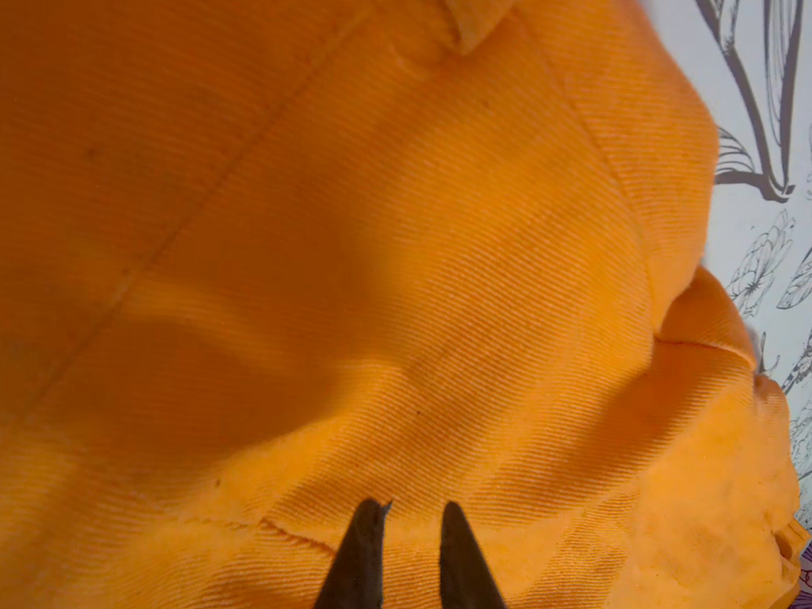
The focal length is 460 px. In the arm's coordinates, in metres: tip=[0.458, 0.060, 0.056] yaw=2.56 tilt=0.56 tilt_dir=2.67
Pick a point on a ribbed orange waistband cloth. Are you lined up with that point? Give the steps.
Ribbed orange waistband cloth: pixel (248, 163)
Going straight down, the gripper lands at: (372, 463)
Error right in the image ≈ -0.020 m
Error up in the image ≈ 0.070 m
Image right, in the arm's axes = (cos(yaw), sin(yaw)) = (cos(2.56), sin(2.56)) = (-0.836, 0.549)
Image up, in the arm's axes = (-sin(yaw), cos(yaw)) = (-0.549, -0.836)
Move = error right × image right + error up × image up = -0.020 × (-0.836, 0.549) + 0.070 × (-0.549, -0.836) = (-0.022, -0.070) m
Target = tip + move = (0.458, 0.060) + (-0.022, -0.070) = (0.436, -0.010) m
Length of the move = √((-0.022)² + (-0.070)²) = 0.073 m
Lined up (within 0.02 m)? 0.073 ≥ 0.02, so no
